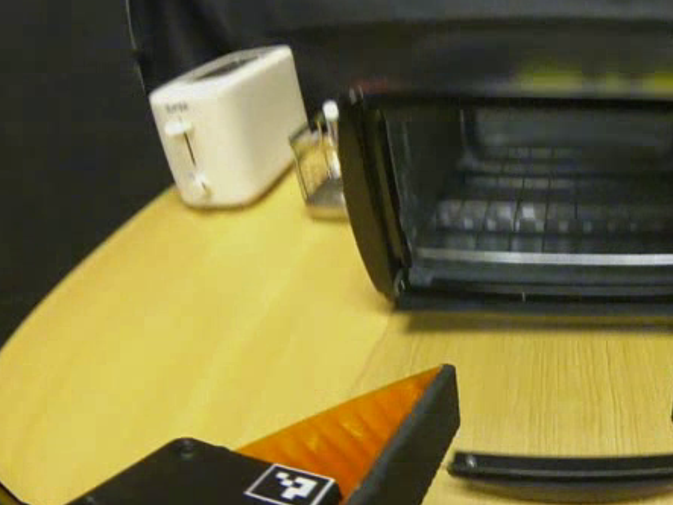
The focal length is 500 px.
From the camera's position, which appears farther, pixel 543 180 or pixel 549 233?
pixel 543 180

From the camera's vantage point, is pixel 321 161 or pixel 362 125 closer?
pixel 362 125

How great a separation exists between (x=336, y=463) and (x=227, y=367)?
280 millimetres

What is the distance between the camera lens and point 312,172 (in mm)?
515

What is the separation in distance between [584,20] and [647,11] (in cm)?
9.0

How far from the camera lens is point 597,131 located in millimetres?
396

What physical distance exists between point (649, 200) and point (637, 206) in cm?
1.5

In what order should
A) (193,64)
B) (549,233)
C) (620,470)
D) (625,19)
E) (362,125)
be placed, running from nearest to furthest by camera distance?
(620,470), (362,125), (549,233), (625,19), (193,64)

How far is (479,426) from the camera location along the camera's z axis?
0.272m

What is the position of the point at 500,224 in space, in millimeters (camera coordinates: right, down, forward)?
(124, -24, 352)

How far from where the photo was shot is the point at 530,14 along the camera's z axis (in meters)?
0.517

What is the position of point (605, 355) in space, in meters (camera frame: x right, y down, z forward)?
(0.168, 0.084, 0.280)

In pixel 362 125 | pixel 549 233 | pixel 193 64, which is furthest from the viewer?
pixel 193 64

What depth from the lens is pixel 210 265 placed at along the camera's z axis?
1.594 ft

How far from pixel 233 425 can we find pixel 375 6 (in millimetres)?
583

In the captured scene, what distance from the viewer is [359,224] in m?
0.320

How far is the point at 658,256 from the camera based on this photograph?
0.891 feet

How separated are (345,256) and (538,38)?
406 millimetres

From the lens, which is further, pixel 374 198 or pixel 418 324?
pixel 418 324

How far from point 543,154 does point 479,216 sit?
0.410 ft

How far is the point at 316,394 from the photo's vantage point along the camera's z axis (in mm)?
329

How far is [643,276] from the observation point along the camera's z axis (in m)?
0.275

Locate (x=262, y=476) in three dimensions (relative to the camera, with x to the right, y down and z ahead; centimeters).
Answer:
(-2.3, 5.4, 9.6)
